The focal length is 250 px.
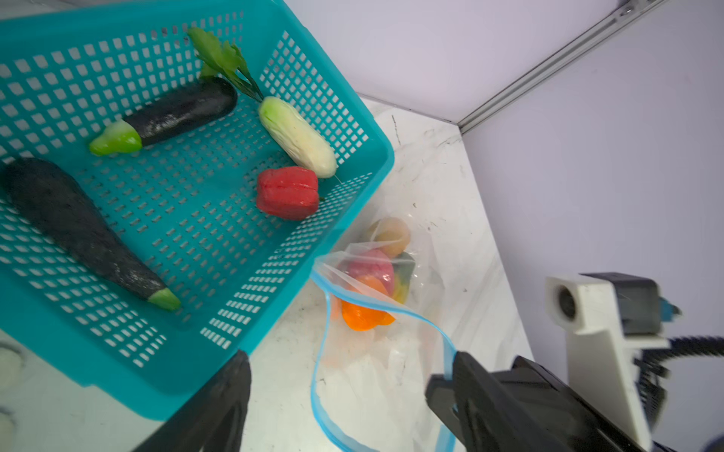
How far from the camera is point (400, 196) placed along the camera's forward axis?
50.6 centimetres

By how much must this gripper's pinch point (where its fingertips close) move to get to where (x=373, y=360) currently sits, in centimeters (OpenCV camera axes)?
(2.6, 13.6, 27.4)

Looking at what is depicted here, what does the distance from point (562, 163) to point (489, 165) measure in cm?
16.6

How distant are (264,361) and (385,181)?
1.123ft

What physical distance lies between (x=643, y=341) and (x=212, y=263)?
356 millimetres

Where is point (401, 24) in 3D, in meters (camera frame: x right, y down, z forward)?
(0.077, -0.310, 0.425)

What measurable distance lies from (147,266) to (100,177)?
93 millimetres

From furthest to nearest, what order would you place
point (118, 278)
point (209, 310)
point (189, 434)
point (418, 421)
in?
point (418, 421)
point (209, 310)
point (118, 278)
point (189, 434)

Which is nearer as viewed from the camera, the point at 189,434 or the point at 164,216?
the point at 189,434

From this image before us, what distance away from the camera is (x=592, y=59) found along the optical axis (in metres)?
0.551

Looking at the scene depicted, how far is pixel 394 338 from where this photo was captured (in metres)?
0.401

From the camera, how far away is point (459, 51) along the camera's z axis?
20.17 inches

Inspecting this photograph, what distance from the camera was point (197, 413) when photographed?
0.066 metres

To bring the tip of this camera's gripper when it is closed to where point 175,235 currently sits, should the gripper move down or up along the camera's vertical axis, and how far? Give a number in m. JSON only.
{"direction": "up", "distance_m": 0.038}

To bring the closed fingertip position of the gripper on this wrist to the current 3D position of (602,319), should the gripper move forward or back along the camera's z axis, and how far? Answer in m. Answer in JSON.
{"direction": "forward", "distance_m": 0.056}

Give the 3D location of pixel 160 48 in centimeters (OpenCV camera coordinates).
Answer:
(-19.1, -15.9, 24.9)

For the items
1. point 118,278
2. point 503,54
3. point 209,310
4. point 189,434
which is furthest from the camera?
point 503,54

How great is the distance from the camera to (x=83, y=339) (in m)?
0.149

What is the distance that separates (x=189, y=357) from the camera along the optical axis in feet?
0.684

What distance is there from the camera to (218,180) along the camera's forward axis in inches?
12.36

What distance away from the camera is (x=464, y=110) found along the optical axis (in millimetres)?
722

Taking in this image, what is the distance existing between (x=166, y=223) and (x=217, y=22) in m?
0.211

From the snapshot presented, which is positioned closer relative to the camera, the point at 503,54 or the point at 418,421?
the point at 418,421

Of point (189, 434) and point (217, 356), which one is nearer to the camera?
point (189, 434)

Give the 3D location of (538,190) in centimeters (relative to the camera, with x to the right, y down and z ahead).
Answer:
(46.2, -7.6, 64.2)

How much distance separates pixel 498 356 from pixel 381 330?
0.323 metres

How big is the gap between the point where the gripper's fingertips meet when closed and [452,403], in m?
0.112
